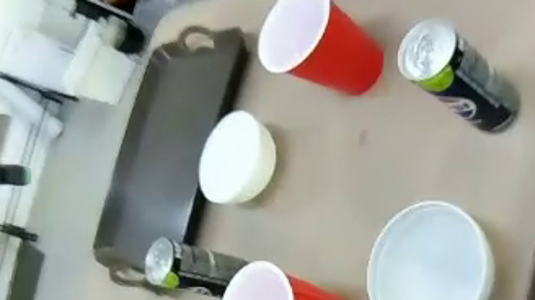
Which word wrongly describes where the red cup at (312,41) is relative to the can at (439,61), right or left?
right
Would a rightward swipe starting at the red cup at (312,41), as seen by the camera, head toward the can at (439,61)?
yes
